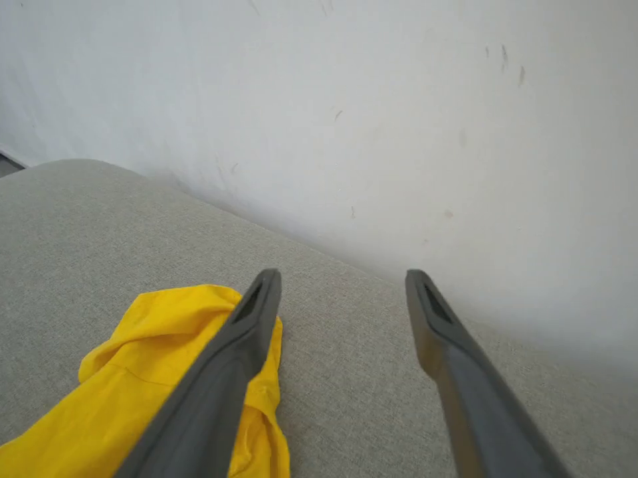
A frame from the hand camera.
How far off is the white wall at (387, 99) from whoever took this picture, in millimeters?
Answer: Looks like 327 mm.
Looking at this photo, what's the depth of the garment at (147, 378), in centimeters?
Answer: It's 20.6 cm away.
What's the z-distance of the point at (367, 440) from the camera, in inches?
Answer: 8.5 in, roughly.
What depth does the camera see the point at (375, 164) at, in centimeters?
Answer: Around 37.6 cm.
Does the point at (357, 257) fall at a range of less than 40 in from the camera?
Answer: Yep
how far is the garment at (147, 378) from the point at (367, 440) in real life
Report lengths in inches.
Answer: Best guess: 5.7 in.
